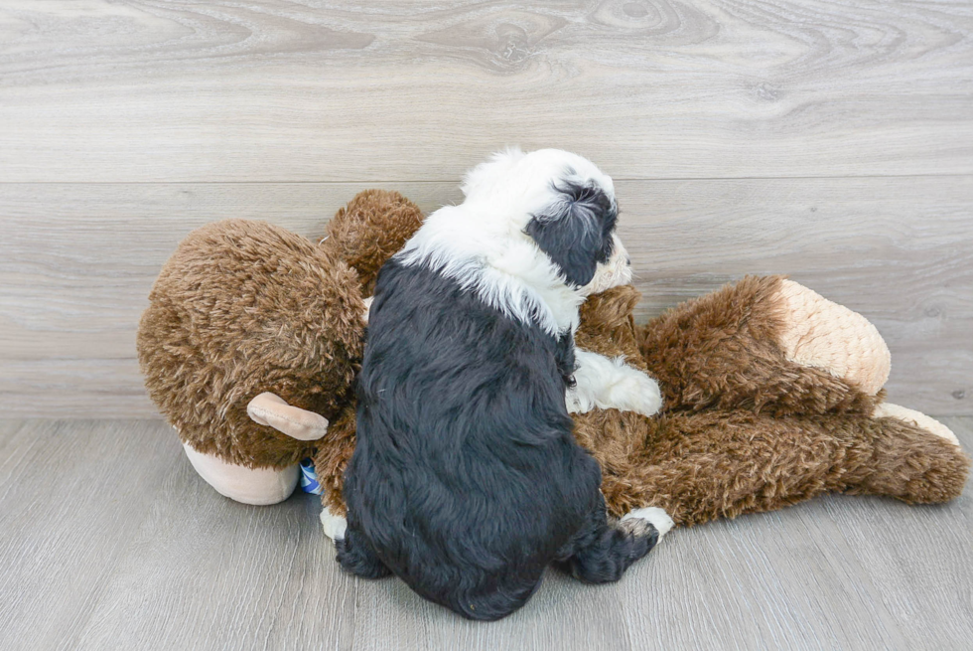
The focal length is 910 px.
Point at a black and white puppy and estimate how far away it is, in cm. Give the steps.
Pixel: (492, 396)
Opposite edges: (465, 614), (532, 153)
Apparent span = √((532 - 465)² + (614 - 153)²) = 466 px
True span ≈ 30.0 cm
Distance from the camera = focal length × true span / apparent span = 910 × 30.0 / 466 = 58.6 cm
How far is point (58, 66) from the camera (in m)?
0.709
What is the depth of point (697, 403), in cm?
72.9
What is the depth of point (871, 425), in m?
0.710
